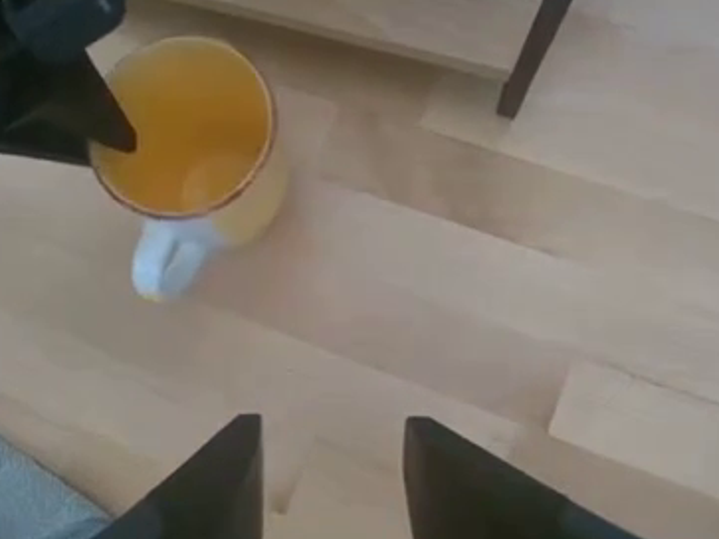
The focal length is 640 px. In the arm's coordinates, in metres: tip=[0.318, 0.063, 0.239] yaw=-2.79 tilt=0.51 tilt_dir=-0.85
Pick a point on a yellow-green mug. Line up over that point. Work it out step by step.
Yellow-green mug: pixel (201, 179)
Spot straight below the gripper: (391, 420)
Gap right in the picture ≈ -0.101 m
Gap up in the picture ≈ 0.133 m
Picture right, in the arm's axes = (cos(yaw), sin(yaw)) = (cos(-2.79), sin(-2.79)) = (-0.939, -0.344)
Picture up, in the arm's axes = (-sin(yaw), cos(yaw)) = (0.344, -0.939)
Move = gap right × picture right + gap up × picture up = -0.101 × (-0.939, -0.344) + 0.133 × (0.344, -0.939) = (0.141, -0.090) m
Target = tip + move = (0.318, 0.063) + (0.141, -0.090) = (0.459, -0.027) m
Length of the move = √(0.141² + (-0.090)²) = 0.167 m
Lined up before moving (within 0.02 m)? 0.167 ≥ 0.02, so no
